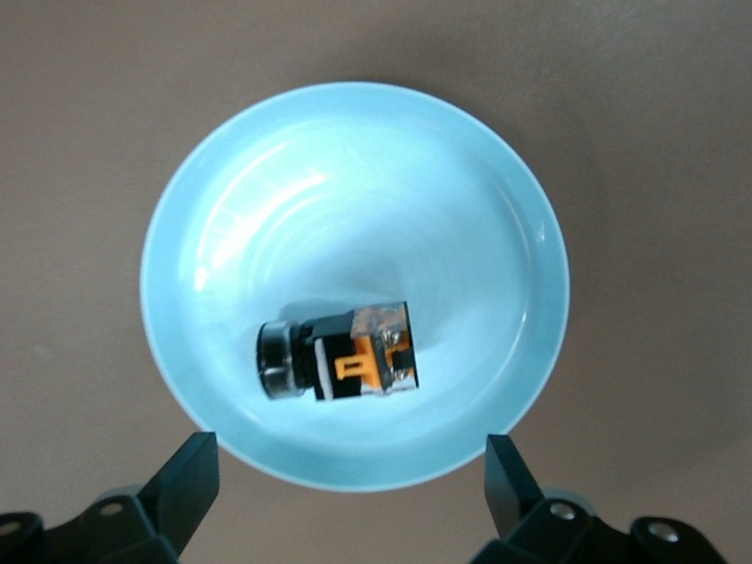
**Question:** If arms enter from the left and right edges of the photo and the nearer arm always does the grasp, should the left arm take the blue plate at (494, 200)?
**Answer:** no

**Question:** Would turning the camera left swing it toward or away from the blue plate at (494, 200)?
**Answer:** away from

